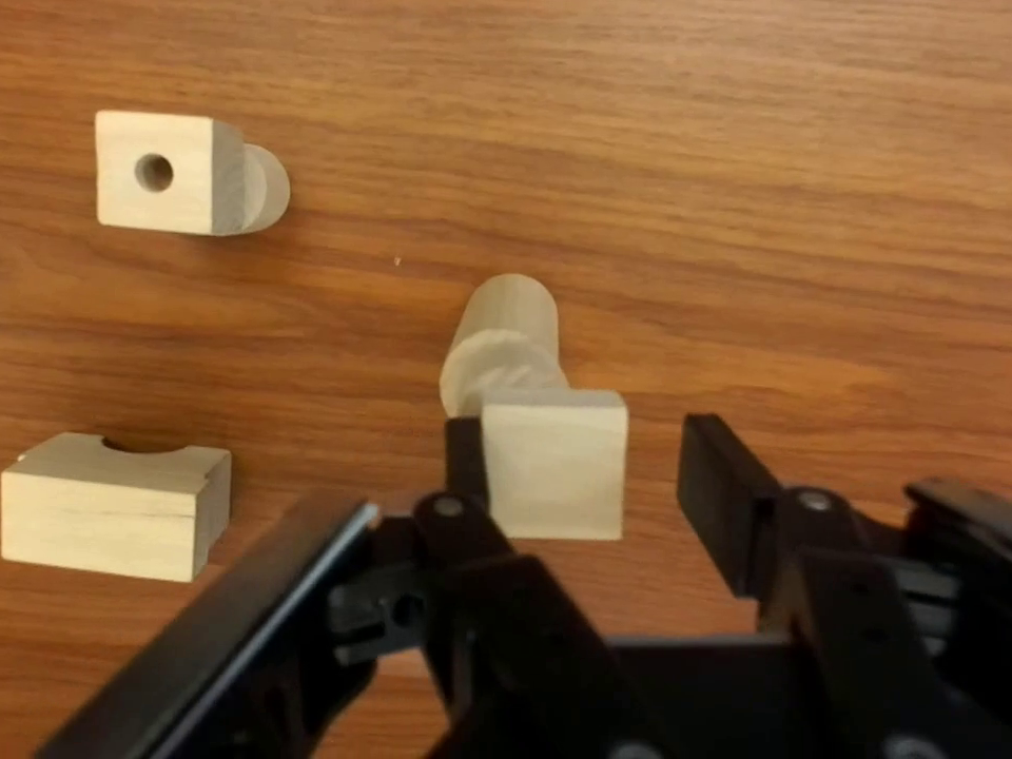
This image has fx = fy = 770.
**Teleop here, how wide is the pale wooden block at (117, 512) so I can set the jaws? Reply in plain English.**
Side to side, the width of the pale wooden block at (117, 512) is about 3.9cm.

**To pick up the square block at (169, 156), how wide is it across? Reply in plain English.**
The real-world width of the square block at (169, 156) is close to 3.8cm.

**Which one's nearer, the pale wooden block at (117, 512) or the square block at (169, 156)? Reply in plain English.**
Between the square block at (169, 156) and the pale wooden block at (117, 512), the nearer to the camera turns out to be the square block.

